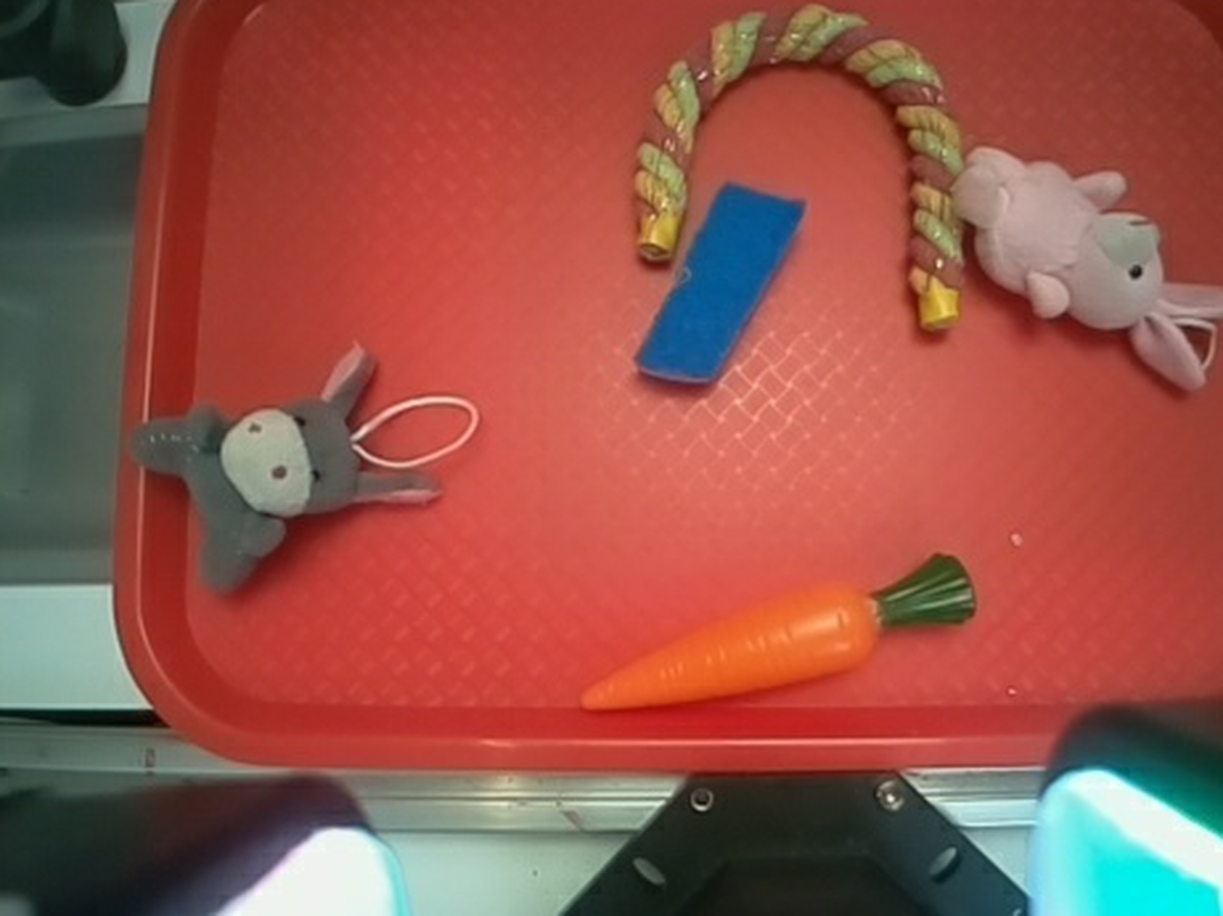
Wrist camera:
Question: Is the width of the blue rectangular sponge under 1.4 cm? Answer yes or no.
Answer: No

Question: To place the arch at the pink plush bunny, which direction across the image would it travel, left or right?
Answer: Right

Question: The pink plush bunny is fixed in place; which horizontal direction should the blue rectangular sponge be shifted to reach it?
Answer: Right

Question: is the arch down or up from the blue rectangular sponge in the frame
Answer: Up

